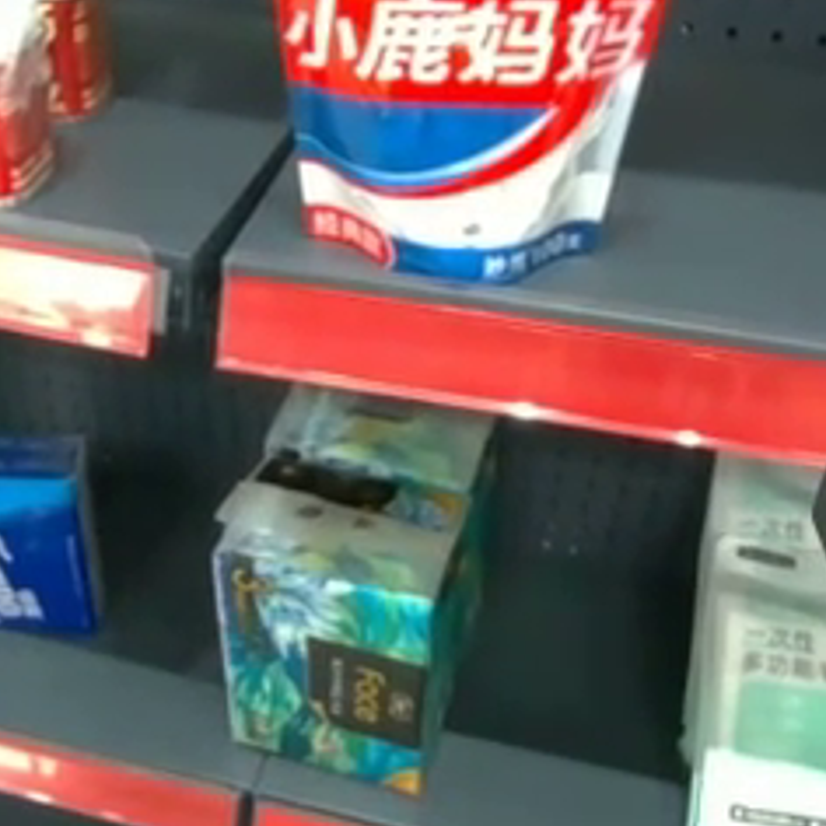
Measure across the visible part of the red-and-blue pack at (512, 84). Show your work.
Physical span: about 13.2 cm
Edge pixels: (288, 84), (638, 84)
Span in the image = 638 - 288 = 350 px
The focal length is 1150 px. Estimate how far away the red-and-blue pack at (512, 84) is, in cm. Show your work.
Depth = focal length * physical span / span in the image = 1150 * 13.2 / 350 = 43.4 cm
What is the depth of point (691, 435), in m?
0.445
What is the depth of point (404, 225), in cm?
45.6
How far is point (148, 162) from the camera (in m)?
0.528
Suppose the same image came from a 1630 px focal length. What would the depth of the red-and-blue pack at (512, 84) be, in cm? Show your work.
Depth = focal length * physical span / span in the image = 1630 * 13.2 / 350 = 61.5 cm
